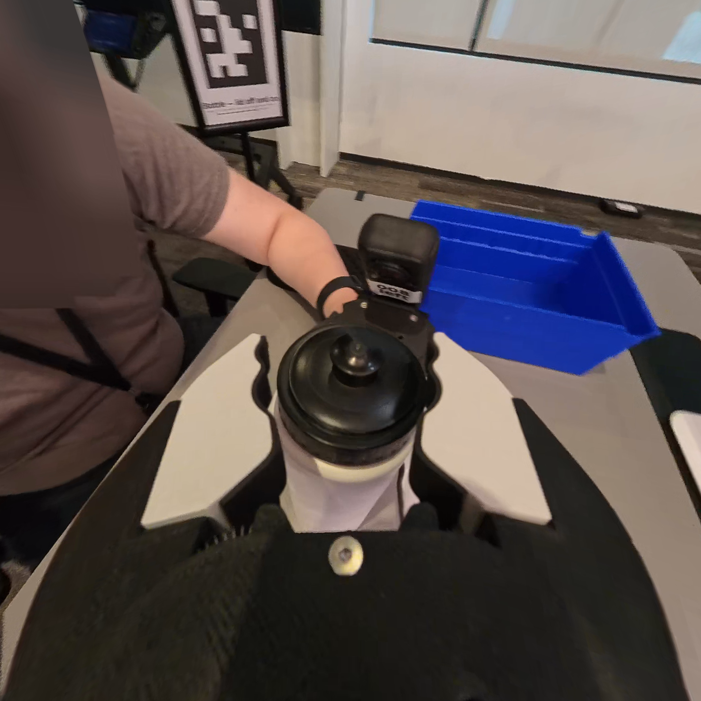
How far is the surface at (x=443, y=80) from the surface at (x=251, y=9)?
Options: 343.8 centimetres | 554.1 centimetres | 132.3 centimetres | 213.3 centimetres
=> 213.3 centimetres
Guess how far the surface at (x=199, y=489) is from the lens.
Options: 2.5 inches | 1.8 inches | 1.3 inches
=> 2.5 inches
